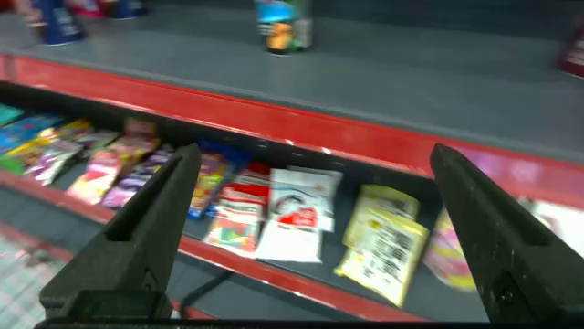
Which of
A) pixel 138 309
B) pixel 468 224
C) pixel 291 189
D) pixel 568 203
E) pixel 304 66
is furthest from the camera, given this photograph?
pixel 291 189

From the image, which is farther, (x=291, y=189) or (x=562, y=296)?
(x=291, y=189)

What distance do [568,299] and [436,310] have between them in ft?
2.000

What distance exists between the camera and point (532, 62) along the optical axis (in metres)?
0.405

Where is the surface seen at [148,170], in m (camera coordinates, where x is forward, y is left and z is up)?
(0.843, 0.407, -0.014)

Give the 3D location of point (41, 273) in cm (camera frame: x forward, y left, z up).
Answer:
(116.4, 97.8, -42.0)

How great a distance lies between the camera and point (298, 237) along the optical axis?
660 mm

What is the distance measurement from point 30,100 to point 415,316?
1435 millimetres

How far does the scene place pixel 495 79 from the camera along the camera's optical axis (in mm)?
370

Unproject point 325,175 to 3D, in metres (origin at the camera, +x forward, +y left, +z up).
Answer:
(0.744, -0.081, -0.024)

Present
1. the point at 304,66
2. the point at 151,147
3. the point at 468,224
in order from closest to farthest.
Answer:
1. the point at 468,224
2. the point at 304,66
3. the point at 151,147

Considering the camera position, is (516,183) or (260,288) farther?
(260,288)

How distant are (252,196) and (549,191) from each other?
0.562 meters

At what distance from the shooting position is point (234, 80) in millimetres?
373

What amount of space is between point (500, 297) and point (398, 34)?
0.496 meters

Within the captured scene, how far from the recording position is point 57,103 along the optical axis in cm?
106.5

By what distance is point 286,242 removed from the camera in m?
0.659

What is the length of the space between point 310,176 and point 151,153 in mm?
512

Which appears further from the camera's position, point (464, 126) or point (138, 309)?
point (464, 126)

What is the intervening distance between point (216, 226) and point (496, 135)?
58.0 centimetres

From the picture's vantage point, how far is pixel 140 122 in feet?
3.150

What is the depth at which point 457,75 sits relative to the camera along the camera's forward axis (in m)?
0.380

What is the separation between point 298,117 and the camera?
1.086ft
